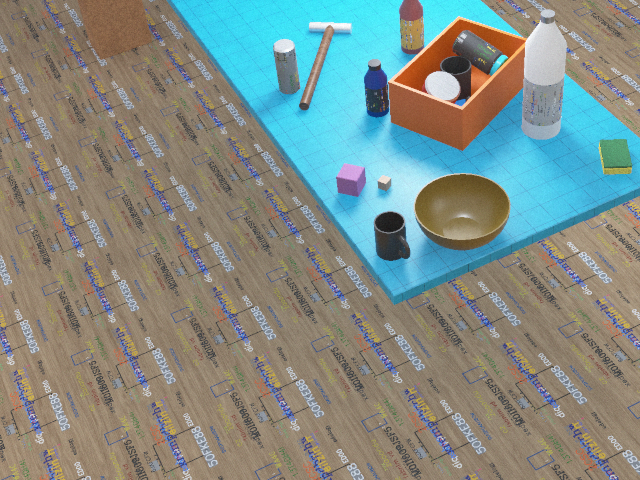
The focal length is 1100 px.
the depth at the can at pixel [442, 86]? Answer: approx. 2.51 meters
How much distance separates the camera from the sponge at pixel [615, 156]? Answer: approx. 2.40 meters
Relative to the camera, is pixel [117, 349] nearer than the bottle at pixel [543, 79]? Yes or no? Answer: no
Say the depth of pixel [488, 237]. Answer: approx. 2.21 meters
